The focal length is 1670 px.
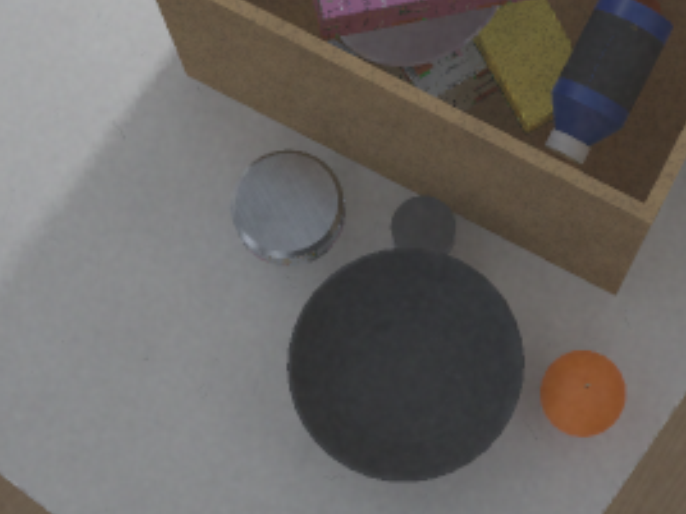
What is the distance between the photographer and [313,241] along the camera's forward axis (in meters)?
1.263

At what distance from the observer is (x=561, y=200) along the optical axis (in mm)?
1119

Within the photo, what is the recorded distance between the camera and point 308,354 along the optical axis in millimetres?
1240

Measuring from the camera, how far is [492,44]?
121.2 centimetres

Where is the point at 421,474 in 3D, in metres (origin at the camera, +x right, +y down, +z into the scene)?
(0.056, 0.155, 1.203)

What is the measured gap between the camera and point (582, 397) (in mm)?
1202

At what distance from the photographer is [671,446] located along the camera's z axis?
2098 millimetres

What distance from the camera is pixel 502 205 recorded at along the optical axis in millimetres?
1207

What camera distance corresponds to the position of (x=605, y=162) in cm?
129.9

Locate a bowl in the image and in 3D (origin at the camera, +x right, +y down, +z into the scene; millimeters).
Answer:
(405, 364), at (47, 81, 1269)
